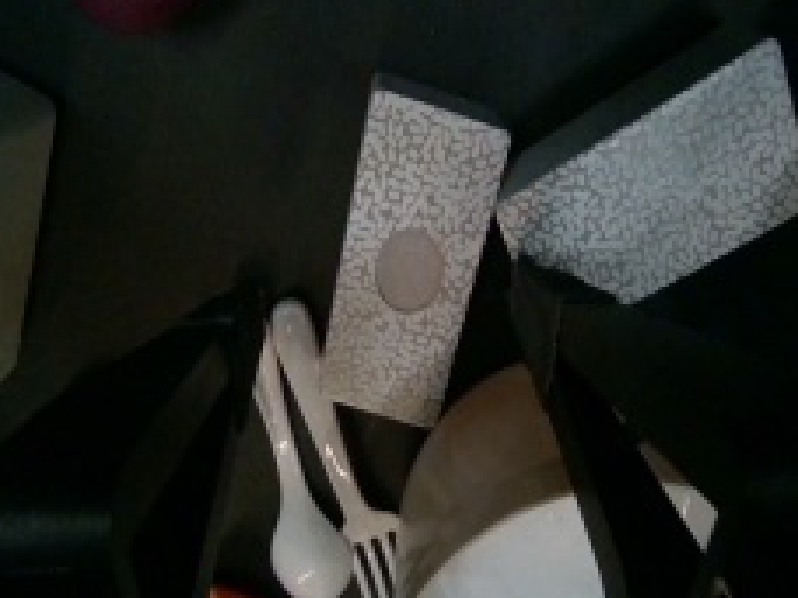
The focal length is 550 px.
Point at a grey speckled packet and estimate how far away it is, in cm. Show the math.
Pixel: (411, 257)
Edges: (344, 239), (478, 266)
Span in the image = sqrt((478 - 344)^2 + (266 - 239)^2) = 137 px
True span ≈ 3.6 cm
Depth = focal length * true span / span in the image = 550 * 3.6 / 137 = 14.5 cm
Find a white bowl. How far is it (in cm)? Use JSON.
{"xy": [579, 571], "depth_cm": 19.2}
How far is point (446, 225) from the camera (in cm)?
14.5
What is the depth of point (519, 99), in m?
0.15
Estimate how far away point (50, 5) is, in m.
0.16
